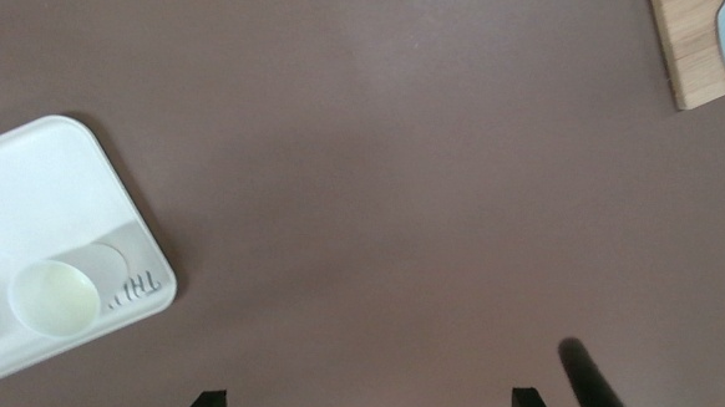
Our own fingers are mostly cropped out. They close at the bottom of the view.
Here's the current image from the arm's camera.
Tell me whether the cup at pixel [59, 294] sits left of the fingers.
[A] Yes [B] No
A
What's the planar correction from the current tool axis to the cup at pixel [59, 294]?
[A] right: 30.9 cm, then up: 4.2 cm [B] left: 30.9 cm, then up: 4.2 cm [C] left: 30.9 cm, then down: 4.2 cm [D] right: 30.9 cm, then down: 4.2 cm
C
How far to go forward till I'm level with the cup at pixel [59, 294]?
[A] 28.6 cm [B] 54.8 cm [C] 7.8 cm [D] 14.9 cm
A
